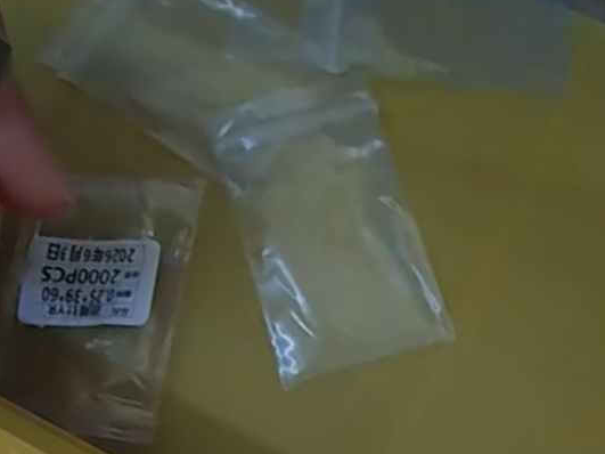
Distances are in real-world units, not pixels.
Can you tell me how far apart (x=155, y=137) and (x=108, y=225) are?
25 millimetres

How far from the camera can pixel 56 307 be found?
153 millimetres

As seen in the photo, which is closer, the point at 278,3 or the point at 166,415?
the point at 166,415

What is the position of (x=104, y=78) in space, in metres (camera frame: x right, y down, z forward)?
(-0.049, -0.036, 0.178)

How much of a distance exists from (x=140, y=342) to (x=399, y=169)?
6.9 cm

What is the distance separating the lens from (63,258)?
0.157 m

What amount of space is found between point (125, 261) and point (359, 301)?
0.171 feet

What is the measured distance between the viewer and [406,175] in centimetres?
15.9

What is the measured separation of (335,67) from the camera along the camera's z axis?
169 millimetres

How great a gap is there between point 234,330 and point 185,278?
0.053 ft

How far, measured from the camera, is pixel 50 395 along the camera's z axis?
0.146 m

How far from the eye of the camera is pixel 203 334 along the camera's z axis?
0.150 m

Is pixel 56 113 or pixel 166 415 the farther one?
pixel 56 113

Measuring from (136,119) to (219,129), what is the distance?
0.022 metres

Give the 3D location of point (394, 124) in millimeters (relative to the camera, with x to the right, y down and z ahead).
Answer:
(21, -23, 163)

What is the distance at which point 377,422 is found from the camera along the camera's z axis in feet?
0.470

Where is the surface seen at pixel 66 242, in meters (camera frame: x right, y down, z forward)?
(-0.053, 0.004, 0.159)

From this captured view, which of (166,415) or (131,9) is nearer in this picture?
(166,415)

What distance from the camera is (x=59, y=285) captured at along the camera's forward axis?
155 millimetres

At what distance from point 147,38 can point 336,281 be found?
80 millimetres

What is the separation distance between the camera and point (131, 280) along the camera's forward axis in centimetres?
15.3
